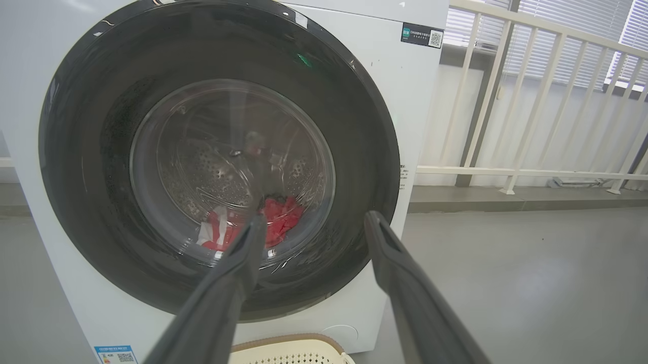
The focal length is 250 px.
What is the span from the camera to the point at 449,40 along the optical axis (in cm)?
129.5

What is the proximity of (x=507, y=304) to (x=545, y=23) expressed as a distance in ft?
4.903

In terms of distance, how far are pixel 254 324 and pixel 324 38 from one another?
0.519 metres

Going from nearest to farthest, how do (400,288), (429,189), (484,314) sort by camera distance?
(400,288) < (484,314) < (429,189)

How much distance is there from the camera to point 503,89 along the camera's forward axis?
1482 millimetres

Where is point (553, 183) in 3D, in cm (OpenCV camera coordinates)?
(176.5, -9.1, 183.1)

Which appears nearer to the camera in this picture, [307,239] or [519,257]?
[307,239]

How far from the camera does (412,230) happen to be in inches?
50.11

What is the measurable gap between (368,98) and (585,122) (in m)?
2.226

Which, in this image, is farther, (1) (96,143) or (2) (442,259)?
(2) (442,259)

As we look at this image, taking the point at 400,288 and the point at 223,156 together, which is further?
the point at 223,156

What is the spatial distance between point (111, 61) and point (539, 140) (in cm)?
219.4

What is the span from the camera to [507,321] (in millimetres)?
761

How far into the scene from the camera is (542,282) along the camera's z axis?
0.943 metres

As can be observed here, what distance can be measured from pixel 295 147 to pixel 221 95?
0.134 meters

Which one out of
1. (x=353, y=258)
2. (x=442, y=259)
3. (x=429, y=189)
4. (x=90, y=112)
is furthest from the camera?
(x=429, y=189)

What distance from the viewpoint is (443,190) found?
5.438 ft

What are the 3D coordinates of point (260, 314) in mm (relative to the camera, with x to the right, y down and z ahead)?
(-115, 215, 439)

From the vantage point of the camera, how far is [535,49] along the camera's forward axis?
53.73 inches

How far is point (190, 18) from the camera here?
0.264m

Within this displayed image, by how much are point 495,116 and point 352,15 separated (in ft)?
5.408

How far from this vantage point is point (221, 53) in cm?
29.2

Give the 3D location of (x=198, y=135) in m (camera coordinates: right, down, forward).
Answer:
(-0.204, -0.097, 0.395)
